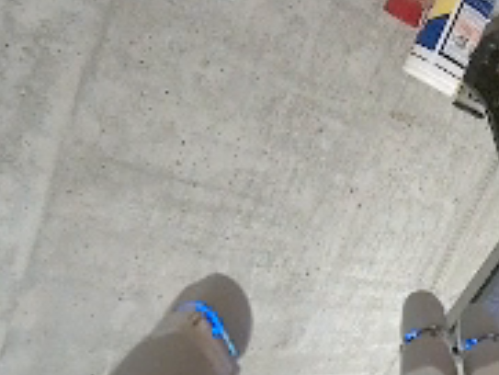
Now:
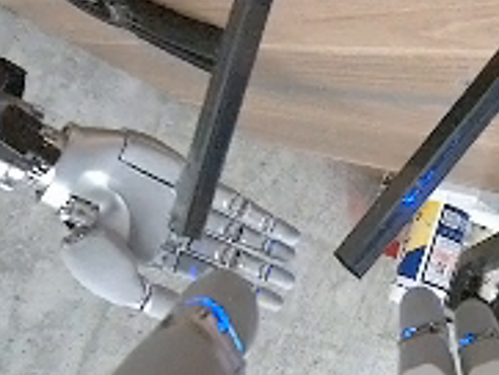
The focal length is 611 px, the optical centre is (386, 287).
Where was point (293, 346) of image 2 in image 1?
[300, 107]
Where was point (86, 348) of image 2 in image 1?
[86, 68]
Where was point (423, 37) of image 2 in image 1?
out of view
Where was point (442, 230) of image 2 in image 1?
out of view
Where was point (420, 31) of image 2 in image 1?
out of view
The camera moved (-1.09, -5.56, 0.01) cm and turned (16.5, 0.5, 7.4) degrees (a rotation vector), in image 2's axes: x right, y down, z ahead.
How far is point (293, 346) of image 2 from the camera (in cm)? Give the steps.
Match in image 1: (300, 107)
Lens distortion: small, but non-square pixels can throw off triangulation
Estimated depth ≈ 127.9 cm
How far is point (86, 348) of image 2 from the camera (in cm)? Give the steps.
Match in image 1: (86, 68)
Lens distortion: small, but non-square pixels can throw off triangulation
Estimated depth ≈ 96.6 cm
